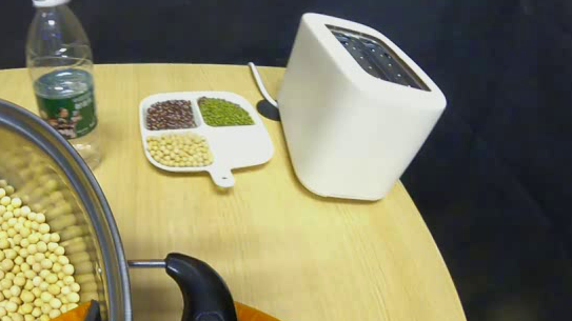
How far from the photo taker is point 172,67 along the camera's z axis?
53.9cm

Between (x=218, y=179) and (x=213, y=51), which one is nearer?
(x=218, y=179)

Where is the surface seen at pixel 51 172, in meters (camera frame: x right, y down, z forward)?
(-0.111, 0.007, 0.133)

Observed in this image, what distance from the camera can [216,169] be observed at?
0.338 m

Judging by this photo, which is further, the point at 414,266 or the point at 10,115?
the point at 414,266

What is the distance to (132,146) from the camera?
1.165 ft

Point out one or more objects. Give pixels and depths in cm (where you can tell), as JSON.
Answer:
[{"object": "water bottle", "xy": [60, 75]}, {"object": "white toaster", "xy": [355, 107], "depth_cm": 29.7}, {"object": "divided bean tray", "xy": [202, 133], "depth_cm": 38.3}, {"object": "worktop", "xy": [318, 265], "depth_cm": 30.4}]

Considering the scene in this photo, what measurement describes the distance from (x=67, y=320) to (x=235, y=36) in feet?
2.000

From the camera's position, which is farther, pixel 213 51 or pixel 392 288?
pixel 213 51

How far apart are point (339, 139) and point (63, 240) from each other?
253 mm

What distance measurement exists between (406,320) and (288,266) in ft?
0.457

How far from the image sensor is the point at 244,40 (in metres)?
0.614

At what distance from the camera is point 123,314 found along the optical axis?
0.092 meters

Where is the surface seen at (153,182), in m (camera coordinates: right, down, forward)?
(-0.134, 0.026, 0.323)

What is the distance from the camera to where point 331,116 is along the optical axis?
1.044 ft

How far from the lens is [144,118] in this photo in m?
0.385

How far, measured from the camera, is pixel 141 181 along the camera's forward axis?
32.0 centimetres

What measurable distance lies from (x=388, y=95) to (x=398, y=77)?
0.213 feet
